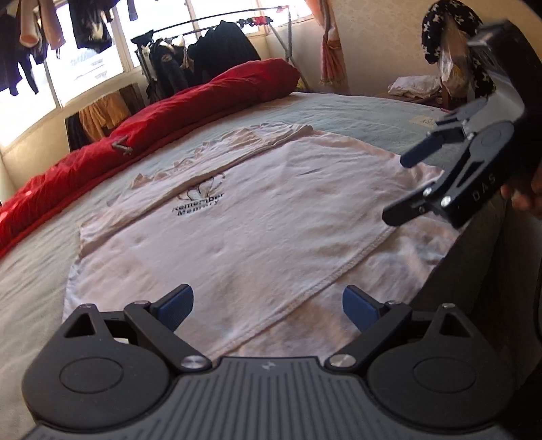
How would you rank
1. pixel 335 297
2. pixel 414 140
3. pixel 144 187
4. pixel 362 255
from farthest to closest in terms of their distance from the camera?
pixel 144 187
pixel 414 140
pixel 362 255
pixel 335 297

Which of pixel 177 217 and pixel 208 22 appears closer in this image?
pixel 177 217

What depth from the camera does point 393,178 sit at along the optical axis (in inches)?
10.49

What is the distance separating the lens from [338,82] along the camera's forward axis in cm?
188.0

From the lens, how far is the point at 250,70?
0.916m

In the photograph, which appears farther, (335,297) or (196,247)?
(196,247)

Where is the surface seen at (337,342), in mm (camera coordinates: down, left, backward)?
(72, -43, -143)

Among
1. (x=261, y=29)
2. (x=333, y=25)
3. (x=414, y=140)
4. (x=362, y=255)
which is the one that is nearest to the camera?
(x=362, y=255)

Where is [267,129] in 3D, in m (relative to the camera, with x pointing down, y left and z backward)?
(-0.211, 0.003, -0.509)

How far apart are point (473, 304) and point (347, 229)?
0.420ft

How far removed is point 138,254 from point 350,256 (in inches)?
9.08

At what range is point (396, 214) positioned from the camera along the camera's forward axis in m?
0.175

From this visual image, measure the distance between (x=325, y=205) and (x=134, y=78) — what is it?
246.9cm

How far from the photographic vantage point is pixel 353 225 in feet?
0.719

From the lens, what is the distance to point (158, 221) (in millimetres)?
315

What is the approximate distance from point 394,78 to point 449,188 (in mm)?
1738

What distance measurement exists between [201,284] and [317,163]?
22.2cm

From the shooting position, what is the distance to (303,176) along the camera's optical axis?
1.017 ft

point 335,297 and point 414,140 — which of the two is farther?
point 414,140

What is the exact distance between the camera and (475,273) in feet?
0.497

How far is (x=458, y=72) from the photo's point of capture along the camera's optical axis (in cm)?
63.1

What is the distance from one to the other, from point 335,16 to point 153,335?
2.193m

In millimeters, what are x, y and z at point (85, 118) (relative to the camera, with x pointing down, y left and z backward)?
(-786, 1307, -1327)
